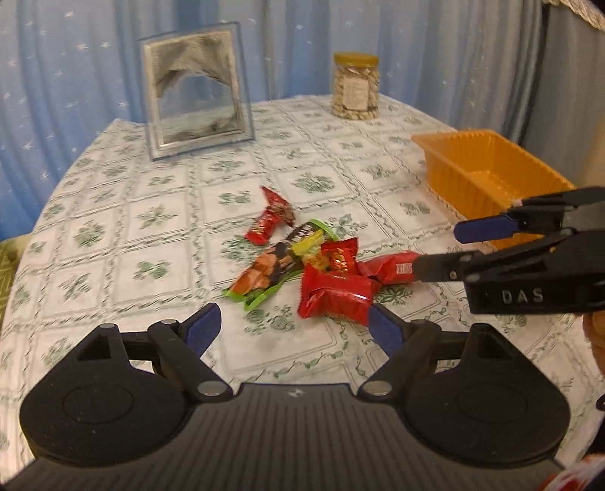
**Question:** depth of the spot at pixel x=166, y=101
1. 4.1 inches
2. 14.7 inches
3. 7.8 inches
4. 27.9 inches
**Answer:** 2.

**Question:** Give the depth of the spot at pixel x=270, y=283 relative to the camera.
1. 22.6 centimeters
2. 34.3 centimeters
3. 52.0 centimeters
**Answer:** 1.

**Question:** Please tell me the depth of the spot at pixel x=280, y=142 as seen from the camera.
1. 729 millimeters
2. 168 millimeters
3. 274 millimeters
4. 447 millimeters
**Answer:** 4.

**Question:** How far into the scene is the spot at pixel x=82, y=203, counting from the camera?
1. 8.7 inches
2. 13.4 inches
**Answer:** 2.

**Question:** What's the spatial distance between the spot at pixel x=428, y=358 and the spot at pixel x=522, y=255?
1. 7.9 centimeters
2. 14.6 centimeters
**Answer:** 1.

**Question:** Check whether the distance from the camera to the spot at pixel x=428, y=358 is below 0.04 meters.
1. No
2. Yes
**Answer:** 1.

